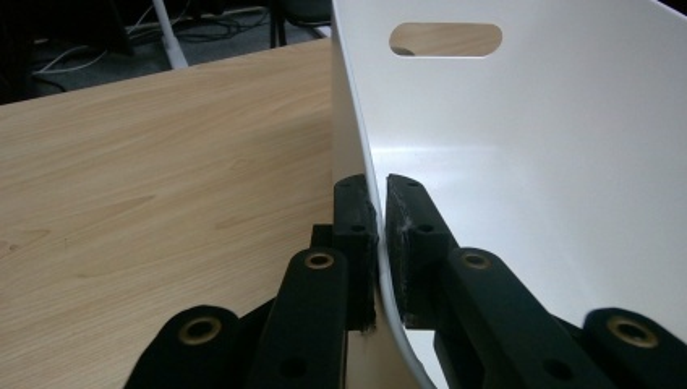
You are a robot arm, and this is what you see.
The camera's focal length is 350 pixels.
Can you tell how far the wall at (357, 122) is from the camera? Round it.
That's 0.13 m.
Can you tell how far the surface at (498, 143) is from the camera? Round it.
That's 0.30 m.
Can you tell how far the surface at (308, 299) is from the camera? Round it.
That's 0.06 m.
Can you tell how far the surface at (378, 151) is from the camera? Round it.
That's 0.31 m.
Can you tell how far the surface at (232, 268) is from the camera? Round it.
That's 0.24 m.
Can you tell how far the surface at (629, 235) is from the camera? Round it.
That's 0.22 m.
